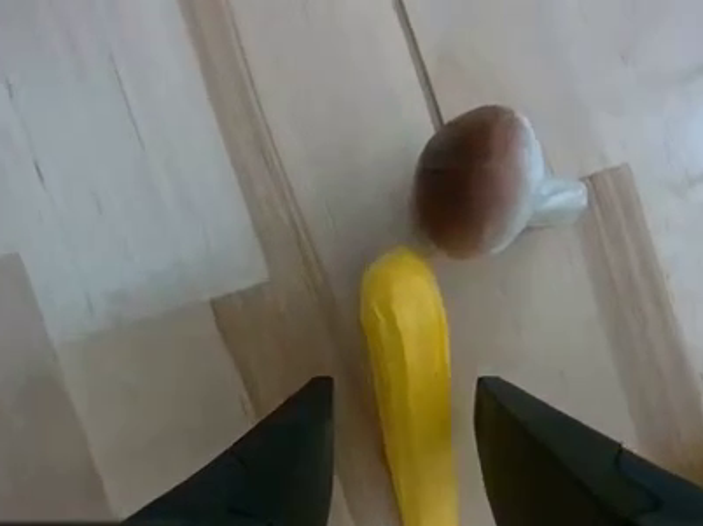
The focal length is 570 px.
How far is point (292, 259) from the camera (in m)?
0.118
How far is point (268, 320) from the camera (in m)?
0.117
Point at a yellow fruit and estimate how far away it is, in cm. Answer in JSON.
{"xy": [399, 297], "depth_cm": 11.0}
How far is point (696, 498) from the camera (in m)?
0.063
